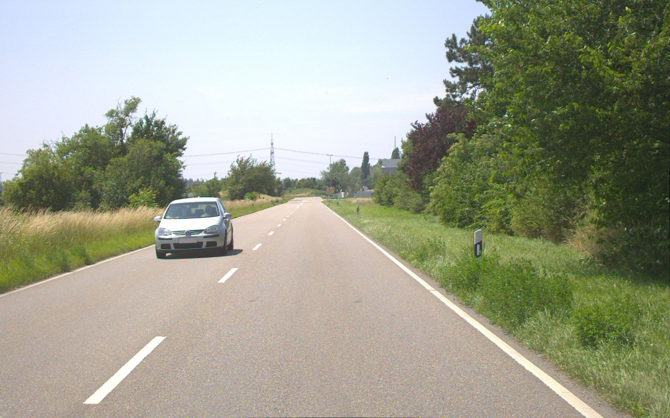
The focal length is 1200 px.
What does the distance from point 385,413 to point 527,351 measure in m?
3.70

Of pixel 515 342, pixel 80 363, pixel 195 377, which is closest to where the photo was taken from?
pixel 195 377

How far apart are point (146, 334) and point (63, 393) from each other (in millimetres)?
3599

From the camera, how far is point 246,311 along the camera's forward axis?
15.5 m

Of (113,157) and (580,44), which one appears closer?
(580,44)

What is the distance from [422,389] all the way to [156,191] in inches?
2045

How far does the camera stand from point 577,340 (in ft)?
35.9

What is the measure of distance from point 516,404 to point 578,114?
498 inches

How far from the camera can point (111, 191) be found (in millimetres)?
65447

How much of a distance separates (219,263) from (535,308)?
14299mm

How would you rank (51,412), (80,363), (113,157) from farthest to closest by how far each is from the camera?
(113,157) → (80,363) → (51,412)

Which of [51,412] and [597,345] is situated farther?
[597,345]

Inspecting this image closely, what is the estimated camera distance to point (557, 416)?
828 centimetres

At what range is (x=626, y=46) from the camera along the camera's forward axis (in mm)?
19308

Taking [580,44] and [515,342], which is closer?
[515,342]

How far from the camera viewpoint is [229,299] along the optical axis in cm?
1724

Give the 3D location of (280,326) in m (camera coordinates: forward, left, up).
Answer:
(13.70, 0.61, -1.39)

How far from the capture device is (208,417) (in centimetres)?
817

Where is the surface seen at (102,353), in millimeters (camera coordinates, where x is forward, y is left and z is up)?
(11458, 2208, -1419)

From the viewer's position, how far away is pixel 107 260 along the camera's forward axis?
29266 mm

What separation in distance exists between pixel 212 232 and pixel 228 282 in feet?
30.7

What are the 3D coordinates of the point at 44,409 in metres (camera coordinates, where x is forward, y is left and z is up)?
(8.44, 2.03, -1.44)

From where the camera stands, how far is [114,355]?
445 inches
